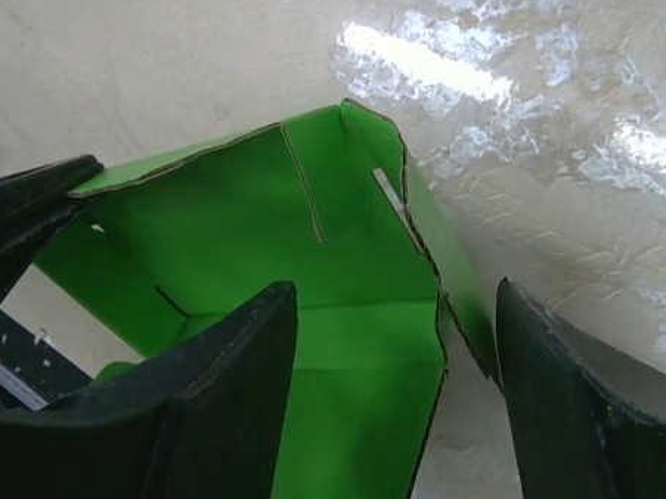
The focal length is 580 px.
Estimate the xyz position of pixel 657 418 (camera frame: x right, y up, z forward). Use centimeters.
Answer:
(3.5, -1.8, 6.0)

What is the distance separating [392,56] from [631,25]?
0.284 ft

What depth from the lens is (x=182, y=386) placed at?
85mm

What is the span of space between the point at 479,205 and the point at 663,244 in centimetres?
6.3

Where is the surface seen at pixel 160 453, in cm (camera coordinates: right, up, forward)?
(-2.0, -2.3, 7.0)

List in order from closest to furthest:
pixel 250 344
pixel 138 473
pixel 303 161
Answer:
1. pixel 138 473
2. pixel 250 344
3. pixel 303 161

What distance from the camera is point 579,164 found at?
19.0 centimetres

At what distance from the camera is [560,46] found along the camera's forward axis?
0.192 m

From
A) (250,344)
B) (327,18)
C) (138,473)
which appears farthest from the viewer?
(327,18)

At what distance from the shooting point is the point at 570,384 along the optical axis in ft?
0.269

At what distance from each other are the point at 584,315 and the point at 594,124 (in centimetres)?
6.5

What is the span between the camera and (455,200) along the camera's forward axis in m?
0.211

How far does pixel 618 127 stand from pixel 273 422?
14.5cm

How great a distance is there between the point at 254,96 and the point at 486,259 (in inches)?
4.75

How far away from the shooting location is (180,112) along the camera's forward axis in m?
0.268

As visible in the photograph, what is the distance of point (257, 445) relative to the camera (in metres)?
0.115

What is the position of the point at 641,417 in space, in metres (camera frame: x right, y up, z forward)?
(0.034, -0.019, 0.061)

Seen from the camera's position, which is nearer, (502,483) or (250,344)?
(250,344)

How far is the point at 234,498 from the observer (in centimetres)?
10.0

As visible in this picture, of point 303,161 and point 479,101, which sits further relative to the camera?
point 479,101

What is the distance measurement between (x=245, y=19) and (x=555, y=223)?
15.7 centimetres

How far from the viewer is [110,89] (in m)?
0.288

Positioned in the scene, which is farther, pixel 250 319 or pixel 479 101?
pixel 479 101
